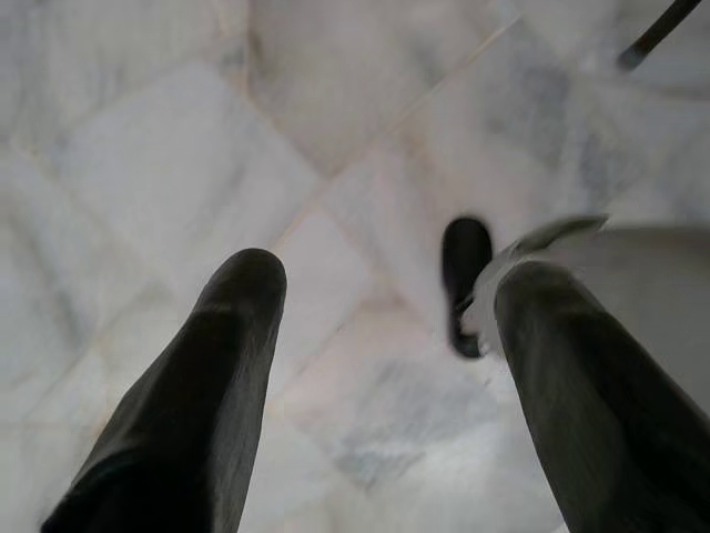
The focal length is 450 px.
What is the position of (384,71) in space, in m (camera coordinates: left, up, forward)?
(-0.035, 0.255, 0.583)

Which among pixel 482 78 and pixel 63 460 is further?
pixel 63 460

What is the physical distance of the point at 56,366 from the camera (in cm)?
69.1

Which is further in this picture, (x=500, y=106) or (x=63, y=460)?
(x=63, y=460)

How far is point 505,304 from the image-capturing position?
0.328 ft

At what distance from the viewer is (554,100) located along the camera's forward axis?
568 millimetres

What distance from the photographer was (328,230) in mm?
619

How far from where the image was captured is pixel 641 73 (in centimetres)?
55.0

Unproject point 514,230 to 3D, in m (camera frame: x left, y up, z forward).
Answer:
(-0.207, 0.049, 0.593)

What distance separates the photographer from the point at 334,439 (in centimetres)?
65.4

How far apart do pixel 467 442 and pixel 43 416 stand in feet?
2.142

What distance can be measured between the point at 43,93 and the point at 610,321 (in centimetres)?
78.8

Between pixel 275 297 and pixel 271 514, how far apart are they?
0.700m

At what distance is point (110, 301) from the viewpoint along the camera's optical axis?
0.666 m

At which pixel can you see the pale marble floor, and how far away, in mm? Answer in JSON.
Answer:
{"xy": [144, 167], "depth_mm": 634}

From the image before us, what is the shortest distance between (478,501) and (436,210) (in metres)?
0.416

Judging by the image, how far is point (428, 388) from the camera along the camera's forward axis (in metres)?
0.627
